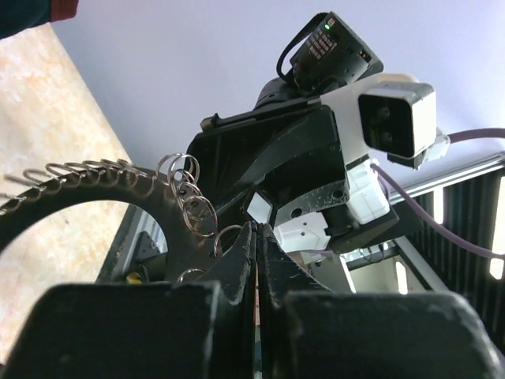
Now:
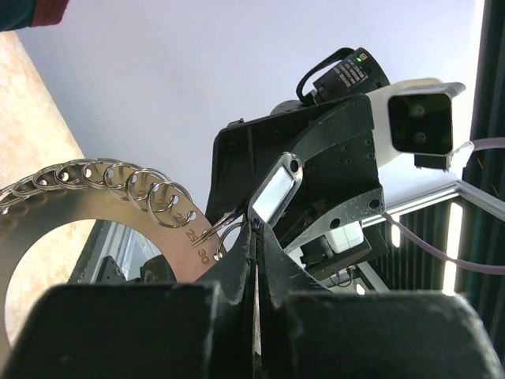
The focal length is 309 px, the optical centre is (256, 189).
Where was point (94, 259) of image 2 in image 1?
[131, 234]
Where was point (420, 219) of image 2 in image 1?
[466, 191]
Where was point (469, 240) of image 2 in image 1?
out of view
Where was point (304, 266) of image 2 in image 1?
[327, 240]
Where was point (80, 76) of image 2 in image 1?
[111, 63]
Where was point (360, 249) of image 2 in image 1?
[386, 220]
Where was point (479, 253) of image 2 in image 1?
out of view
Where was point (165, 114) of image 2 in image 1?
[191, 95]
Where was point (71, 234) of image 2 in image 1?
[108, 211]
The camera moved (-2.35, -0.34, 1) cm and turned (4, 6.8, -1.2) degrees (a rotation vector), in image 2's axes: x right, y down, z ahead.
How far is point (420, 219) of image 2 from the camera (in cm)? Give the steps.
Match in image 1: (466, 191)
Lens distortion: small
Corrected for the turn = (466, 191) rotated by (-4, -6.8, 1.2) degrees = (416, 216)
Shift in x = 416 - 420 = -4 px, too small to triangulate
Estimated depth ≈ 332.0 cm
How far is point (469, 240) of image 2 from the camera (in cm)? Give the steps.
Match in image 1: out of view, so can't triangulate
Estimated depth ≈ 288.0 cm
